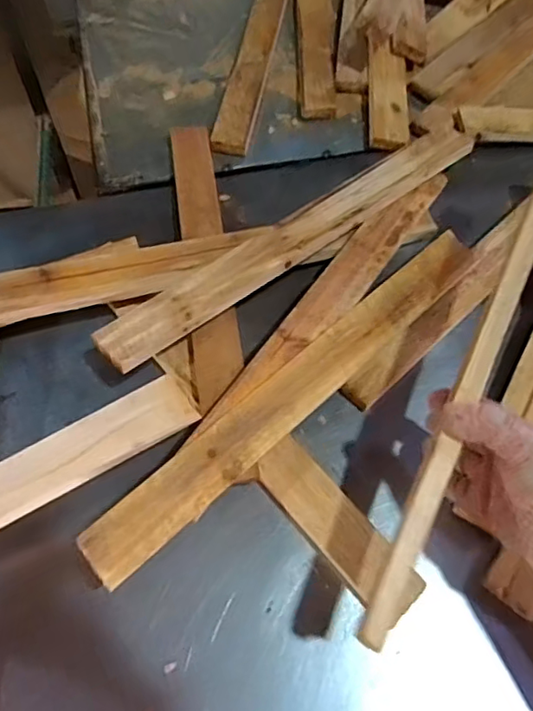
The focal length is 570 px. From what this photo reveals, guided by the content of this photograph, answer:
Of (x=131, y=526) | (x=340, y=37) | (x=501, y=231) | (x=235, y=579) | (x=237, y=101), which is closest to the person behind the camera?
(x=131, y=526)

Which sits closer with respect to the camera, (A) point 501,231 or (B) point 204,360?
(B) point 204,360

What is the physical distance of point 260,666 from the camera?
0.484 metres

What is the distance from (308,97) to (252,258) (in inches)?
14.13

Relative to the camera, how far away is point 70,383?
60.6 centimetres

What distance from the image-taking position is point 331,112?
32.00 inches

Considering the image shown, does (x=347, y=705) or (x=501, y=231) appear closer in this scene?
(x=347, y=705)

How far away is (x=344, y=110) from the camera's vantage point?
32.94 inches

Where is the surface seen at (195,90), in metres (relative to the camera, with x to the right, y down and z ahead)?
(-0.107, -0.396, 0.852)

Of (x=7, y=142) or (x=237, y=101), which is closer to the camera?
(x=237, y=101)

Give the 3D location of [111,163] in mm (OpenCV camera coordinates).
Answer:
(-207, -256, 760)

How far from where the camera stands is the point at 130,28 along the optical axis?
92.3 cm

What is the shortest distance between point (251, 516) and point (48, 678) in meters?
0.214

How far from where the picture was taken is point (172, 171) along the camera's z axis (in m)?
0.741

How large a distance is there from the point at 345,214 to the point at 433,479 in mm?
340

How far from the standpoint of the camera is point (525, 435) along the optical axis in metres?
0.409

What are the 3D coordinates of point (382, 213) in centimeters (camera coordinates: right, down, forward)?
(13.7, -16.7, 66.9)

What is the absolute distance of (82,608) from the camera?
1.643 feet

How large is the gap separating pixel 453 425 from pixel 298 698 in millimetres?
264

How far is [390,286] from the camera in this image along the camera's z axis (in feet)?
1.977

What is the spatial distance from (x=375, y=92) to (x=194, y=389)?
0.527 metres

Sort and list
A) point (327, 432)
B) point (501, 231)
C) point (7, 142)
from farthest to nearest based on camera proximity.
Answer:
1. point (7, 142)
2. point (501, 231)
3. point (327, 432)

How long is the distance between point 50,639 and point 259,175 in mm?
587
